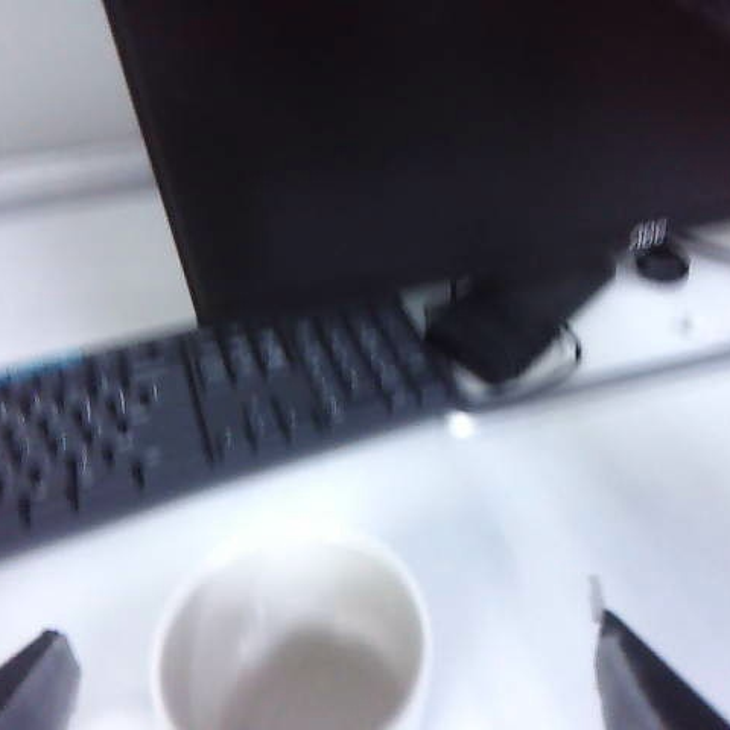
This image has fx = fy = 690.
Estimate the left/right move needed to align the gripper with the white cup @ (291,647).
35mm left
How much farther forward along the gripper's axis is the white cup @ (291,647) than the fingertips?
approximately 126mm
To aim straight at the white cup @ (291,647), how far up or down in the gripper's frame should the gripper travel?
157mm down
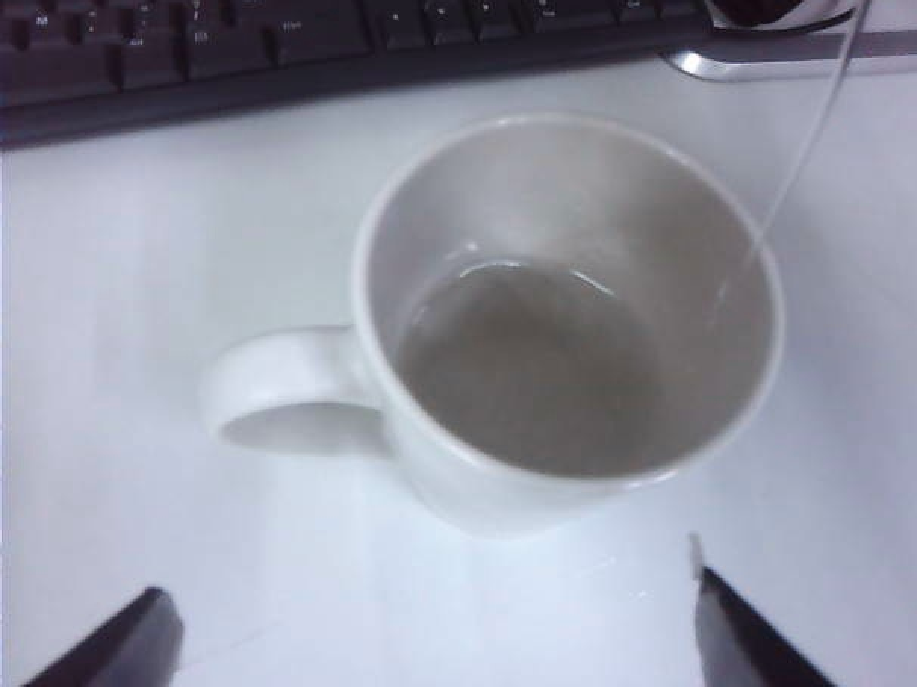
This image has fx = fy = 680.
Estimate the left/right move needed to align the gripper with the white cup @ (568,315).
30mm right
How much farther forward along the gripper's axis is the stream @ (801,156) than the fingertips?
approximately 246mm
